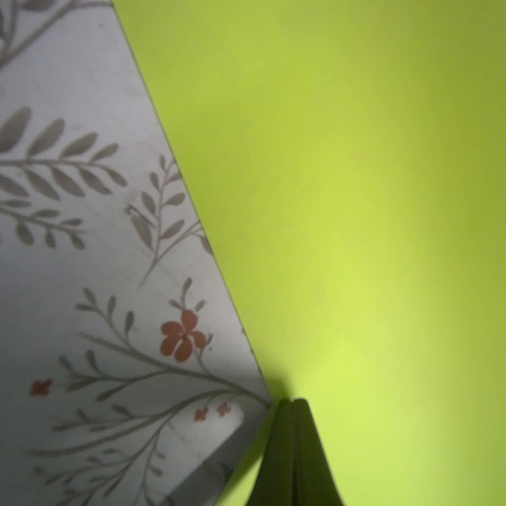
Compared with the fingertips, the yellow-green paper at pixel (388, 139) sits off to the side by 0.036 m right.
In this image, the depth of the yellow-green paper is roughly 0.106 m.
The gripper's vertical error to the yellow-green paper, expressed in its own frame, is 0.075 m up.
